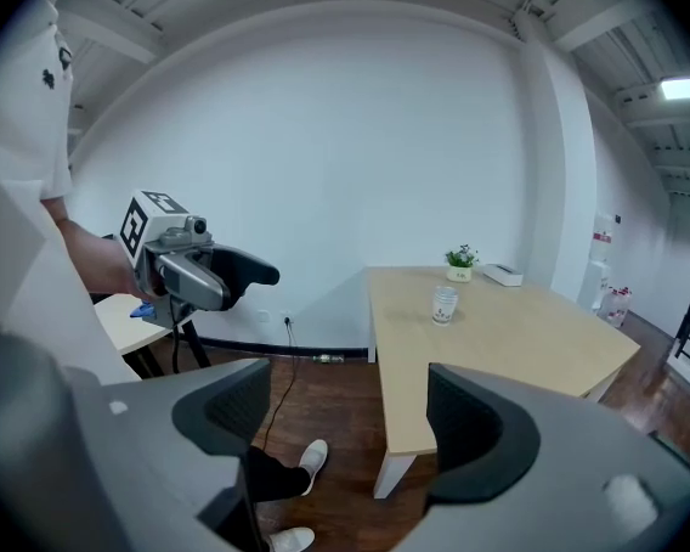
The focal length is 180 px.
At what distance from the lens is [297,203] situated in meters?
1.08

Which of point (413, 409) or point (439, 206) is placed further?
point (439, 206)

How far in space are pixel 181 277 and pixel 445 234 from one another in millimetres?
1247

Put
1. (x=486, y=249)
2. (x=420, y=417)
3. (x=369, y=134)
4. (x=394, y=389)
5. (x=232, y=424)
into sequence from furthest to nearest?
(x=486, y=249) > (x=369, y=134) > (x=394, y=389) > (x=420, y=417) > (x=232, y=424)

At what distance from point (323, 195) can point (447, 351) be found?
1.01m

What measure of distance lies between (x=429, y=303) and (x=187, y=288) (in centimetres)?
70.5

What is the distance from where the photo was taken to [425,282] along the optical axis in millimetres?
862

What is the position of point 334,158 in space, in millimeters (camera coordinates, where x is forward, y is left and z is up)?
(981, 61, 698)

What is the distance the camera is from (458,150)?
0.90 meters

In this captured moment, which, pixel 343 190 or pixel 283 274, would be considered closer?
pixel 343 190

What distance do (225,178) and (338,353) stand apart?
1533mm

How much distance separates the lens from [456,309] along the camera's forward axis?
1.978ft

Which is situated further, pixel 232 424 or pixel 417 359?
pixel 417 359

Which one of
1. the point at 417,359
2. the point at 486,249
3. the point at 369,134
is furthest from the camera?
the point at 486,249

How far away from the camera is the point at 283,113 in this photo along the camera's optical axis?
0.90m

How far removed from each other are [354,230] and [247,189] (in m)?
0.76

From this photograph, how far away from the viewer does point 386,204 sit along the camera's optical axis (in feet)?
3.42

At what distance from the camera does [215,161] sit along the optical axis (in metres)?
1.01

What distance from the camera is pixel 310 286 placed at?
1233mm

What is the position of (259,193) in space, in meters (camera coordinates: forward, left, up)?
(1.068, 0.555, 0.533)

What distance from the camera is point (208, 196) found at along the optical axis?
1.08 metres

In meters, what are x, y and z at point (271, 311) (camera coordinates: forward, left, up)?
(1.320, 0.556, -0.272)

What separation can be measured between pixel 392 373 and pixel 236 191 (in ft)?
4.42
